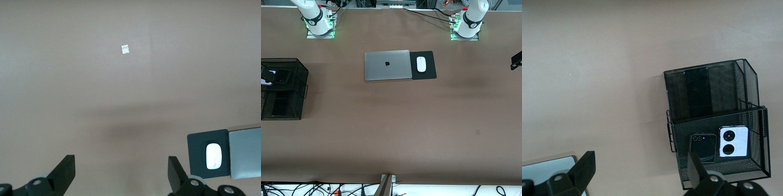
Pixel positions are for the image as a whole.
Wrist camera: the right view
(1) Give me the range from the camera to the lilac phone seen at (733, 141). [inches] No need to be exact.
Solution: 17 inches.
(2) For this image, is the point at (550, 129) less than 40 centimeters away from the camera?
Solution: No.
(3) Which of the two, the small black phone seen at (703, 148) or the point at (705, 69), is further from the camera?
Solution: The point at (705, 69).
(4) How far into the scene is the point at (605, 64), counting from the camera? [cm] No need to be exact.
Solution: 54 centimeters.
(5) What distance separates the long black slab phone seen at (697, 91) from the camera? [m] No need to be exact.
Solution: 0.54 meters.
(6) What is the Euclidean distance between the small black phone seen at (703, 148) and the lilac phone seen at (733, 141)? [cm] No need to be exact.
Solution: 9 centimeters.
